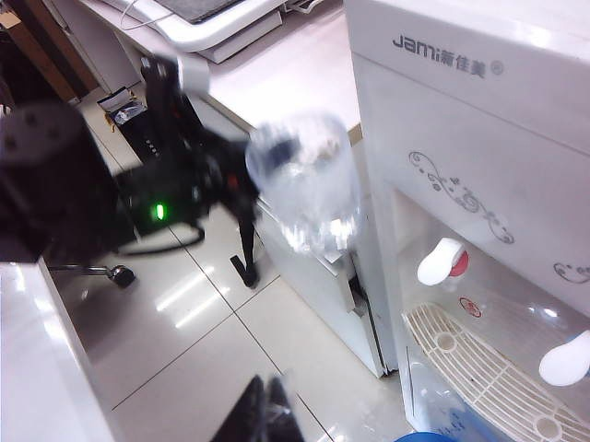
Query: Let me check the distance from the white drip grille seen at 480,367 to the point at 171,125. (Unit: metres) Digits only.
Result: 0.397
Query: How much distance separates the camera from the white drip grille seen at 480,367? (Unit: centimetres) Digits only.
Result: 45.4
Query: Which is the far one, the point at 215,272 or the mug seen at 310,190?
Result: point at 215,272
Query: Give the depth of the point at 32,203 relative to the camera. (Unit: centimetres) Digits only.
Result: 25.2
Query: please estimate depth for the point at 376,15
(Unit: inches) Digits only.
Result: 9.2
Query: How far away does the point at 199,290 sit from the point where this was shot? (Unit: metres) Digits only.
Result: 1.353
